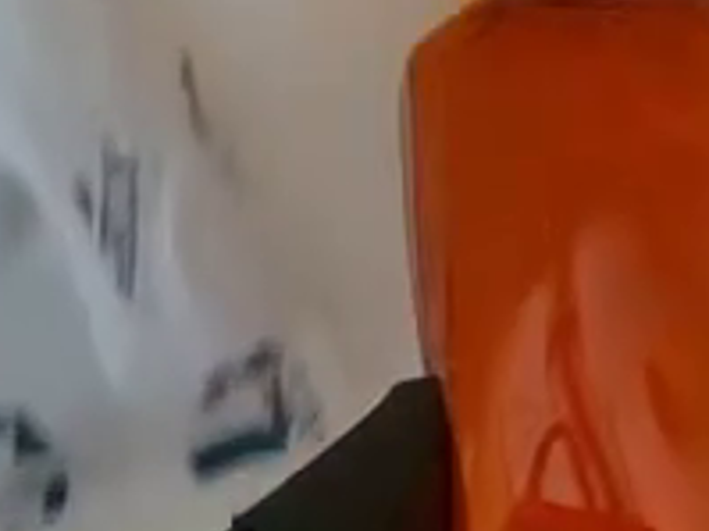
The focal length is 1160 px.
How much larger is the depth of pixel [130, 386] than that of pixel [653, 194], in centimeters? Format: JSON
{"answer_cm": 11.7}

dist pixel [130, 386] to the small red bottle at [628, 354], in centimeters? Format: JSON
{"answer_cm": 13.5}

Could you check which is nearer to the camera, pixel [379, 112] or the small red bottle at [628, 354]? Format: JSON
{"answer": "small red bottle at [628, 354]"}

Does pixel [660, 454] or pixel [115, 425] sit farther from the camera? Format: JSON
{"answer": "pixel [115, 425]"}

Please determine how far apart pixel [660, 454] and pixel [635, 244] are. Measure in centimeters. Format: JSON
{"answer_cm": 1.7}

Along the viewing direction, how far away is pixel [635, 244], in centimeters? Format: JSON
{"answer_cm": 9.0}

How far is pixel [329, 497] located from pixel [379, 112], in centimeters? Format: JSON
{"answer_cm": 13.9}

